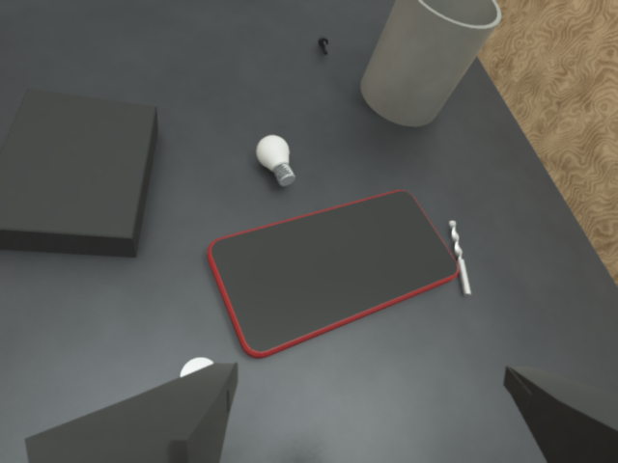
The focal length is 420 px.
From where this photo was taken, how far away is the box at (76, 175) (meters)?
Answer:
0.231 m
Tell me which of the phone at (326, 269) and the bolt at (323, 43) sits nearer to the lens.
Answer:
the phone
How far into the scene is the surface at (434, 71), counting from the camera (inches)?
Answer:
12.4 in
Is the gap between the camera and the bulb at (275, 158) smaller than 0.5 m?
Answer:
yes
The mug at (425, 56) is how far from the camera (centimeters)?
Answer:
30.6 cm
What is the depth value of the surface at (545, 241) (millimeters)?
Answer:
330 mm
